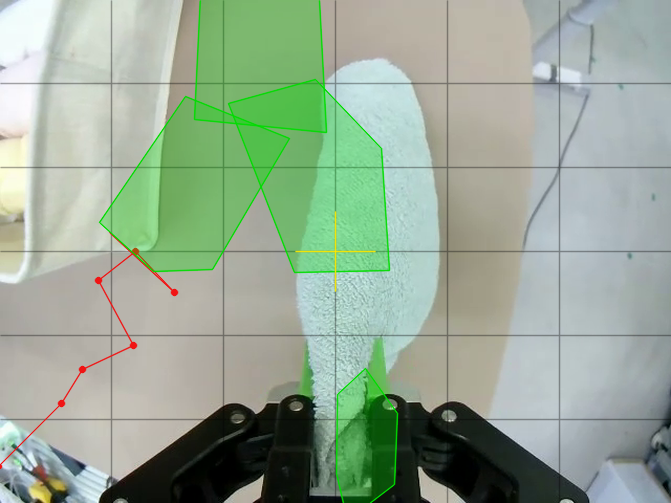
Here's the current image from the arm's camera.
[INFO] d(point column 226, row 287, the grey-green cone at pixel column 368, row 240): 7.8 inches.
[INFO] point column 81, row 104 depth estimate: 7.7 inches.
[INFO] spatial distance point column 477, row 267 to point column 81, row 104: 12.3 inches.
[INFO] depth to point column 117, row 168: 9.8 inches.
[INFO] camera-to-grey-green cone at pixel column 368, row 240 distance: 6.1 inches.
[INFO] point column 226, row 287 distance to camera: 12.5 inches.
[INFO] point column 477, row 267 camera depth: 11.3 inches.
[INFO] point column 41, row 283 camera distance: 14.0 inches.
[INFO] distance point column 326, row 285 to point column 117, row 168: 8.3 inches.
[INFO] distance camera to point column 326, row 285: 5.5 inches.
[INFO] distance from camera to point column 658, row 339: 43.2 inches.
